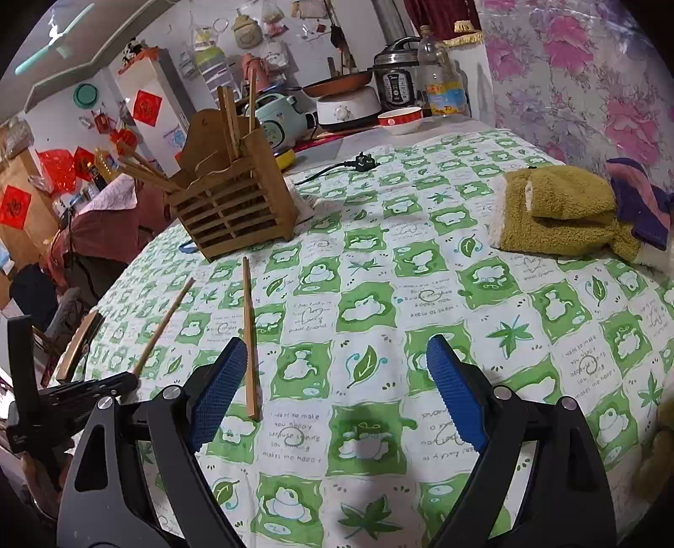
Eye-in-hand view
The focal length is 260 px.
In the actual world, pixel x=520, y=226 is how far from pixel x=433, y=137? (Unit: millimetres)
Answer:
371 mm
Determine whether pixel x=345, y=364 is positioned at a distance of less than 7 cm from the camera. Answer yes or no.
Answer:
no
